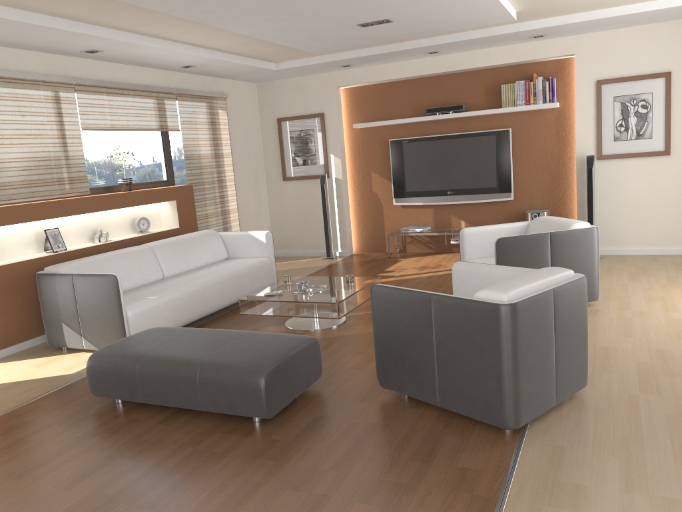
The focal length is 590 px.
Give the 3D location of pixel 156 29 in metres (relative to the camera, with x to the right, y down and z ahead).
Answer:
(-1.60, -1.96, 5.10)

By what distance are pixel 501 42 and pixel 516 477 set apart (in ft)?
18.1

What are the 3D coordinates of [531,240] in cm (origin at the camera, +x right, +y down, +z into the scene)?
(149, -12, 464)

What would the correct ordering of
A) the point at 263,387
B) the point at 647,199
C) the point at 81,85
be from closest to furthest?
1. the point at 263,387
2. the point at 81,85
3. the point at 647,199

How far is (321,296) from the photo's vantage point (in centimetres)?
470

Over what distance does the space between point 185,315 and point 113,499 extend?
2.58 metres

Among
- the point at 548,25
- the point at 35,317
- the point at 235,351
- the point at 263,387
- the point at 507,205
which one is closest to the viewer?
the point at 263,387

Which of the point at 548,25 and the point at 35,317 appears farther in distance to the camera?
the point at 548,25

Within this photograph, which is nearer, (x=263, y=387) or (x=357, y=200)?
(x=263, y=387)

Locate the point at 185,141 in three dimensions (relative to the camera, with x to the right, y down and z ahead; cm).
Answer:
(-184, -136, 701)

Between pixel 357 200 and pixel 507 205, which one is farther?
pixel 357 200

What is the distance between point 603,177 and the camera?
6795mm

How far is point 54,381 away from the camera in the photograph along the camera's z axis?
4.13 meters

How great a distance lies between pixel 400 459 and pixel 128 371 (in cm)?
168

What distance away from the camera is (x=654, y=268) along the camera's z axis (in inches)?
238

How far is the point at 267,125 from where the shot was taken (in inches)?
334

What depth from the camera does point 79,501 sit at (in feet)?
8.40

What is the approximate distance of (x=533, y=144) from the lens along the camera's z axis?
7.28m

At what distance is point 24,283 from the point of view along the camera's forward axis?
500 centimetres

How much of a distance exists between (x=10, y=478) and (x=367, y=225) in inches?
240

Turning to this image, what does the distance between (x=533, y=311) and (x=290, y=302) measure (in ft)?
7.40

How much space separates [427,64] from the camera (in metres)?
7.38

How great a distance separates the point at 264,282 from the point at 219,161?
220cm
